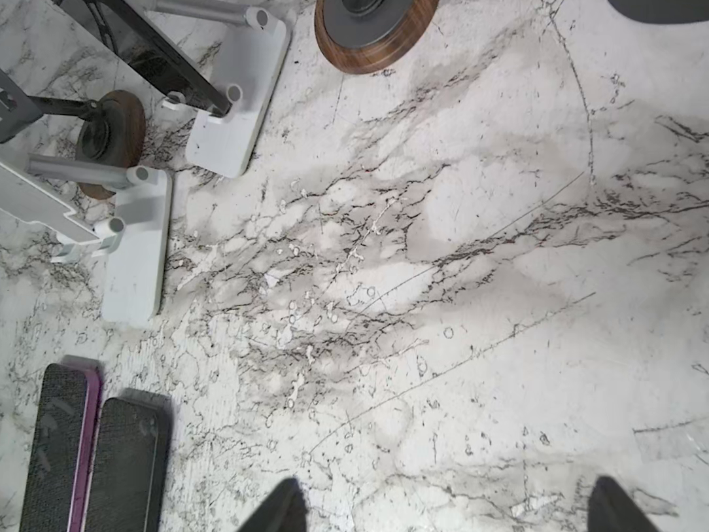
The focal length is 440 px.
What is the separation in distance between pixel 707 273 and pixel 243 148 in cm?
28.8

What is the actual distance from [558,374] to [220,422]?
222mm

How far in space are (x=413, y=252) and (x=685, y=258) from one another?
0.437 ft

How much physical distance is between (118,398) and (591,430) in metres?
0.328

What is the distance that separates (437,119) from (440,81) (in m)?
0.022

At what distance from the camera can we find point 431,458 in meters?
0.221

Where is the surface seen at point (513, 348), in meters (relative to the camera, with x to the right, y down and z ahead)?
(0.077, 0.037, 0.202)

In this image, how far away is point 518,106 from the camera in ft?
0.708

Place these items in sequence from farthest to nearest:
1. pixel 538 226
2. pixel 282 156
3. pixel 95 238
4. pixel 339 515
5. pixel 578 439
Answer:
pixel 95 238, pixel 282 156, pixel 339 515, pixel 538 226, pixel 578 439

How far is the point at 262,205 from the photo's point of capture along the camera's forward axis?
1.047 feet

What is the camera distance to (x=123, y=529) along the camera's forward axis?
13.27 inches

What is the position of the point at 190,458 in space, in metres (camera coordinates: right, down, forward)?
(-0.104, 0.120, 0.325)

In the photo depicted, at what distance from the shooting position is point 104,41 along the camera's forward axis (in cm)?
29.6

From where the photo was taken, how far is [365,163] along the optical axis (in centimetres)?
27.1

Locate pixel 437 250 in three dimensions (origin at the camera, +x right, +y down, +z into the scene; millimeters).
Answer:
(46, -8, 234)

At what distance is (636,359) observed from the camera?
0.169 metres

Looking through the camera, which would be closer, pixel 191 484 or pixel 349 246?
pixel 349 246

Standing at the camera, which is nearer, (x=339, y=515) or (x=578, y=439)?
(x=578, y=439)

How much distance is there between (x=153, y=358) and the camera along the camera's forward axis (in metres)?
0.364

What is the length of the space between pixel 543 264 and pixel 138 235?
0.315m

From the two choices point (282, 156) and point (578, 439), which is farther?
point (282, 156)

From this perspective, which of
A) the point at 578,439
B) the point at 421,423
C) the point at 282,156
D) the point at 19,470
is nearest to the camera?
the point at 578,439

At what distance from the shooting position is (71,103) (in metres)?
0.419
